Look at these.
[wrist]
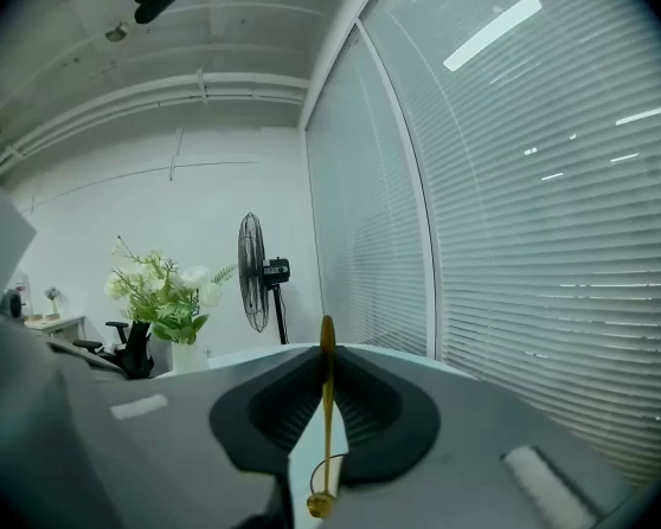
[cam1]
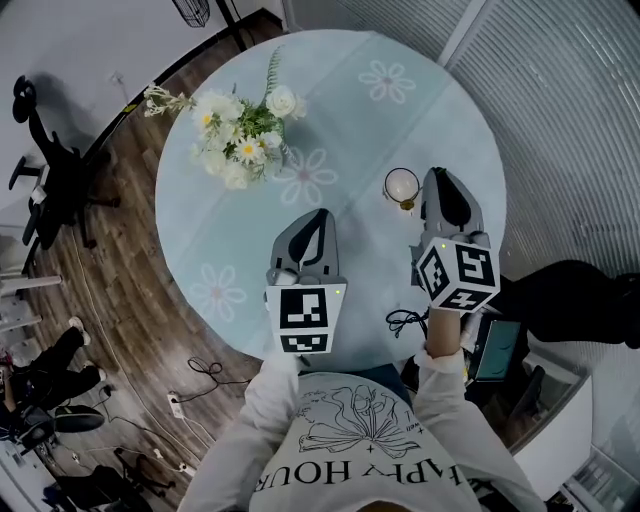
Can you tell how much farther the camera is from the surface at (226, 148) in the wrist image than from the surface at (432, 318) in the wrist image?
It's 99.9 cm deeper.
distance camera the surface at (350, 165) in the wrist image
Approximately 89.3 cm.
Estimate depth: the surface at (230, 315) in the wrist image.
Looks like 149.2 cm.
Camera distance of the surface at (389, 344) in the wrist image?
Around 75.2 cm.
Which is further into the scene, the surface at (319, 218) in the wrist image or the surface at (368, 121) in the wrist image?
The surface at (319, 218) in the wrist image is farther.
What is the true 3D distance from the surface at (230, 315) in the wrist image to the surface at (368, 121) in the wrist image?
About 177.0 cm apart.
